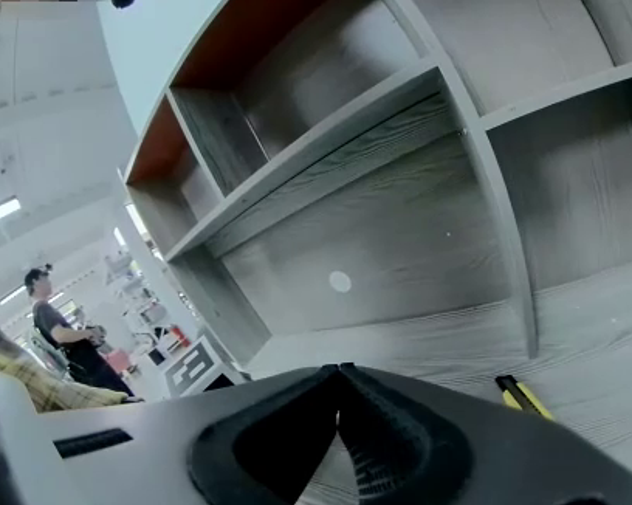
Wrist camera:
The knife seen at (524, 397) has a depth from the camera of 0.166 meters.
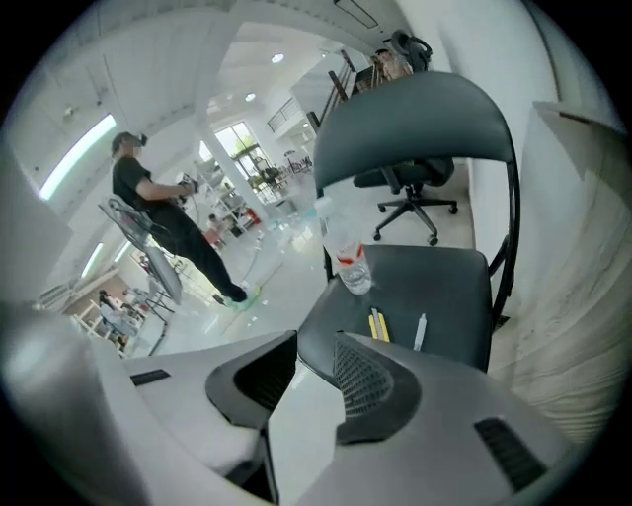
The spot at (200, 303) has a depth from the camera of 1.714 meters.
